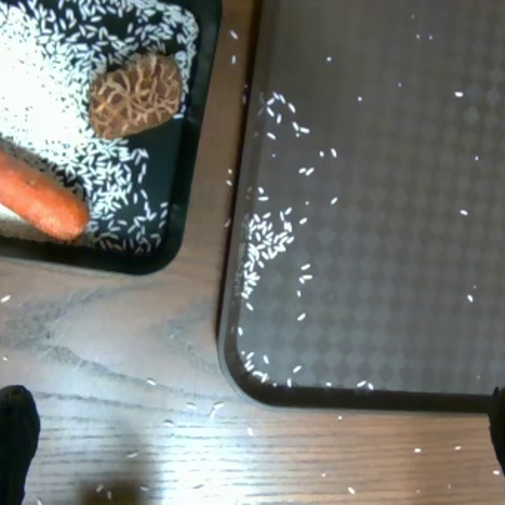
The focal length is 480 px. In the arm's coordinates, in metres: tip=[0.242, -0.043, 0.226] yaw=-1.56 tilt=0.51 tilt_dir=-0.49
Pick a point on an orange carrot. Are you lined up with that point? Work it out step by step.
Orange carrot: pixel (36, 199)
Spot straight below the gripper: (173, 283)
Gap right in the picture ≈ -0.079 m
Gap up in the picture ≈ 0.052 m
Picture right, in the arm's axes = (cos(yaw), sin(yaw)) = (cos(-1.56), sin(-1.56)) = (0.011, -1.000)
Picture up, in the arm's axes = (-sin(yaw), cos(yaw)) = (1.000, 0.011)
Move = gap right · picture right + gap up · picture up = -0.079 · (0.011, -1.000) + 0.052 · (1.000, 0.011) = (0.051, 0.080) m
Target = tip + move = (0.242, -0.043) + (0.051, 0.080) = (0.293, 0.037) m
Distance to move = √(0.051² + 0.080²) = 0.095 m
Lined up (within 0.02 m)? 0.095 ≥ 0.02, so no
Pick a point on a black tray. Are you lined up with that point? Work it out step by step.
Black tray: pixel (445, 252)
Spot straight below the gripper: (173, 283)
Gap right in the picture ≈ 0.205 m
Gap up in the picture ≈ 0.021 m
Picture right, in the arm's axes = (cos(yaw), sin(yaw)) = (cos(-1.56), sin(-1.56)) = (0.011, -1.000)
Picture up, in the arm's axes = (-sin(yaw), cos(yaw)) = (1.000, 0.011)
Move = gap right · picture right + gap up · picture up = 0.205 · (0.011, -1.000) + 0.021 · (1.000, 0.011) = (0.023, -0.205) m
Target = tip + move = (0.242, -0.043) + (0.023, -0.205) = (0.265, -0.248) m
Distance to move = √(0.023² + (-0.205)²) = 0.206 m
Lined up (within 0.02 m)? 0.206 ≥ 0.02, so no
